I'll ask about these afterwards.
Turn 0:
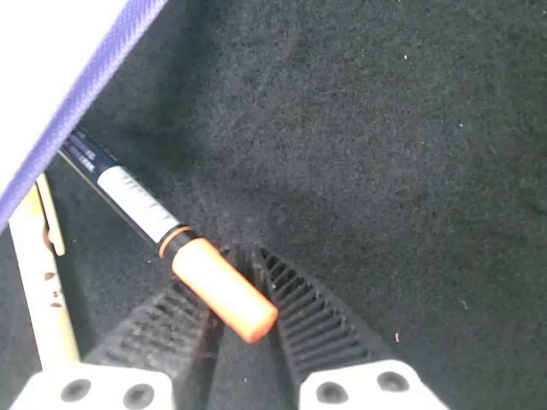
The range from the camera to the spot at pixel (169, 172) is 16.0 centimeters.
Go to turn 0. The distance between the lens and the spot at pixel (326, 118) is 15.1 centimeters.
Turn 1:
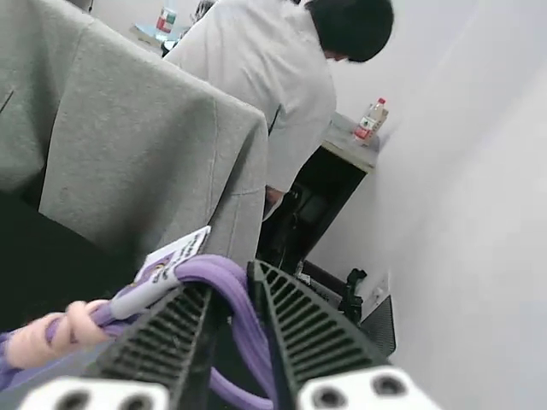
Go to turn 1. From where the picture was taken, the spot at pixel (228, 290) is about 11.3 centimeters away.
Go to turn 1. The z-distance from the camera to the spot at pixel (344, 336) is 9.1 centimeters.
